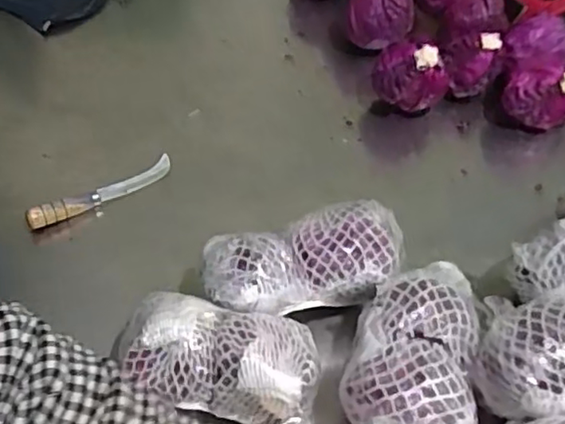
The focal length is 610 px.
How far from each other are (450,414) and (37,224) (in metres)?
0.488

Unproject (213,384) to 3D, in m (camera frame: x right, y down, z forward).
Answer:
(-0.063, 0.154, 0.544)

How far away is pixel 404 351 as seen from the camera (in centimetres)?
55.6

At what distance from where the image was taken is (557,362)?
0.572m

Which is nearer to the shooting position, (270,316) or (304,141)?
(270,316)

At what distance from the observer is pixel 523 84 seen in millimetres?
892

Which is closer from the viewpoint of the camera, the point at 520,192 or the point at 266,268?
the point at 266,268

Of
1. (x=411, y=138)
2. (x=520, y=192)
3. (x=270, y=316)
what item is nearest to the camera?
(x=270, y=316)

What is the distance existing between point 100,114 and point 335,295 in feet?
1.514

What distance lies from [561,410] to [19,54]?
36.22 inches

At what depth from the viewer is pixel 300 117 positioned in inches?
35.05

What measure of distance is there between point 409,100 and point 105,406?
0.666 m

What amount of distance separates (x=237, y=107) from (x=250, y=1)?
35.7 centimetres

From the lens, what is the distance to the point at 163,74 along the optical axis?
94.6 centimetres

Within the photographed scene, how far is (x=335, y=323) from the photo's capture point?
0.687m

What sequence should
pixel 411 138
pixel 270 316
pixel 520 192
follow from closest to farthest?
pixel 270 316
pixel 520 192
pixel 411 138

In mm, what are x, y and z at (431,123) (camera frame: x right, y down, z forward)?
(203, -126, 957)

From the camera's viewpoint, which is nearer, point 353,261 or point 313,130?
point 353,261

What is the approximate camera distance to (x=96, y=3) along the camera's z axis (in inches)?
42.97

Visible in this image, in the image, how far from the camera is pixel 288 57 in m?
1.012

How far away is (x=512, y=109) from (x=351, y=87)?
22.9 centimetres

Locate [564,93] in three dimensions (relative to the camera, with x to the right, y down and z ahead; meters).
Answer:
(0.342, -0.149, 0.880)

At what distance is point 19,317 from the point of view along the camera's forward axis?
0.331m
